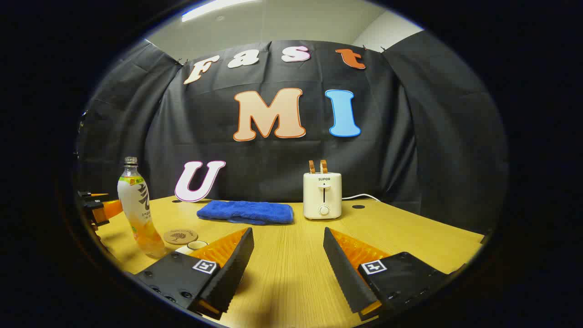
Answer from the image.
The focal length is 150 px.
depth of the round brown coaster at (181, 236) approximately 249 mm
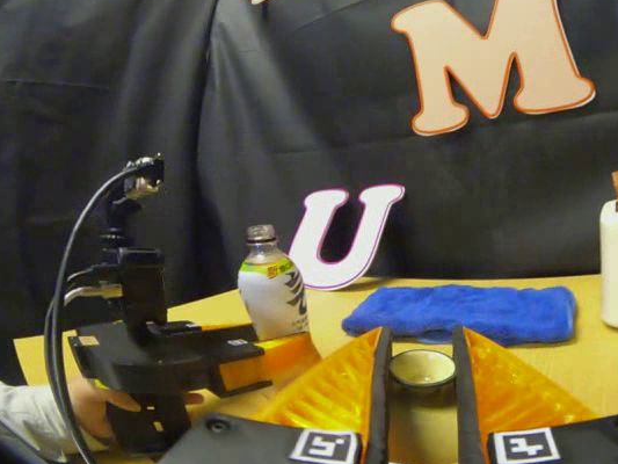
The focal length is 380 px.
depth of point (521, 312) approximately 428 mm
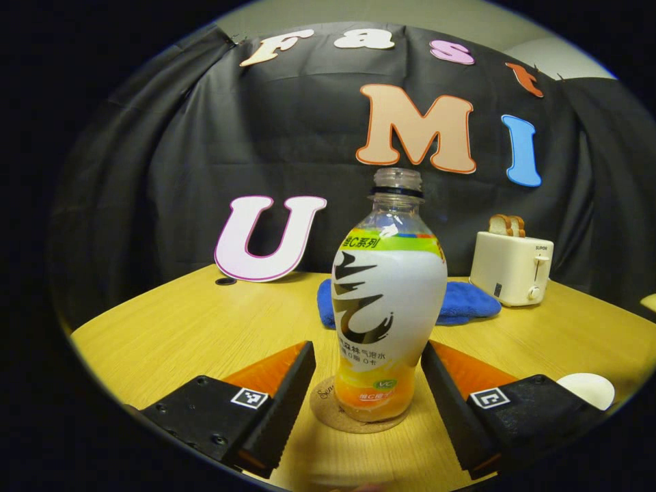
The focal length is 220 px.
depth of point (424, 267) approximately 86 mm
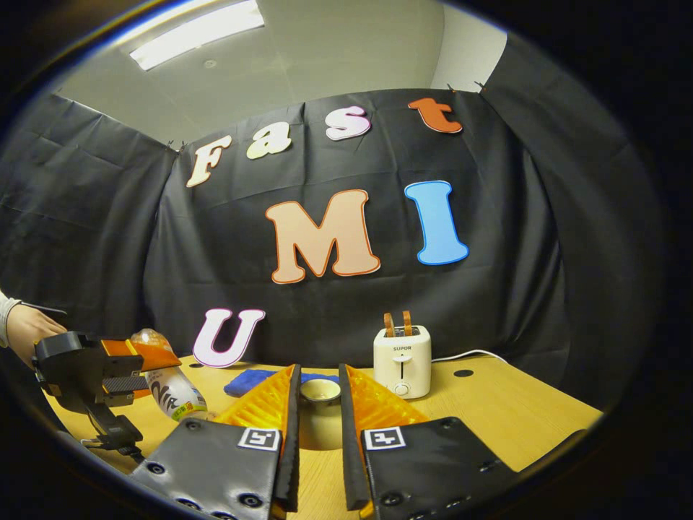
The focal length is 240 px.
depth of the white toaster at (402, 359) approximately 418 mm
